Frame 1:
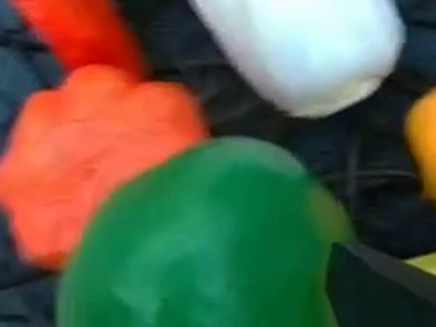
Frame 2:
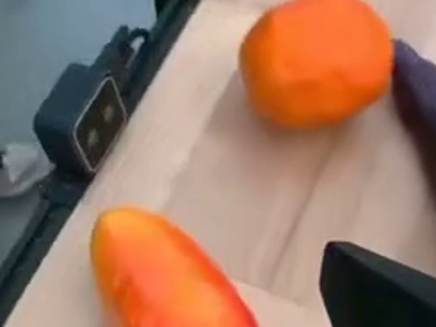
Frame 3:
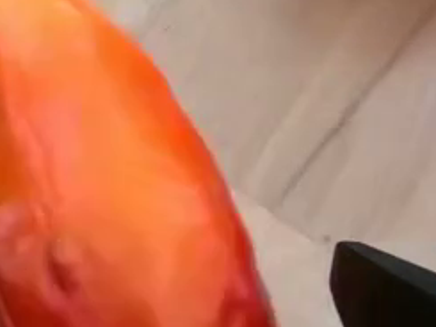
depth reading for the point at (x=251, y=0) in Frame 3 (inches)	7.3
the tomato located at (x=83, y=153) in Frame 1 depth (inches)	6.9
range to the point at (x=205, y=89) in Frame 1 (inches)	9.2
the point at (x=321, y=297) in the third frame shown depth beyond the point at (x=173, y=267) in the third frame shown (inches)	2.4
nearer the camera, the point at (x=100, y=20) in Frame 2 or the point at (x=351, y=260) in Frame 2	point at (x=351, y=260) in Frame 2
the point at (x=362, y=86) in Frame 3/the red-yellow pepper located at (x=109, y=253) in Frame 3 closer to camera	red-yellow pepper located at (x=109, y=253) in Frame 3
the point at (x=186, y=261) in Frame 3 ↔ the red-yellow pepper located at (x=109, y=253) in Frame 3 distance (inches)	0.5
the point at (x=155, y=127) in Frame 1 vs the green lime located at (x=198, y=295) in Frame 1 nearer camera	green lime located at (x=198, y=295) in Frame 1
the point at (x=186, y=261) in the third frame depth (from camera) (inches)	3.7
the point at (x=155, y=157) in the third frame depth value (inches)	3.9
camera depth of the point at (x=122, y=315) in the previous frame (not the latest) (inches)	9.3
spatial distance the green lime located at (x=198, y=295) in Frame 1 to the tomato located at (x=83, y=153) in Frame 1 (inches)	3.0
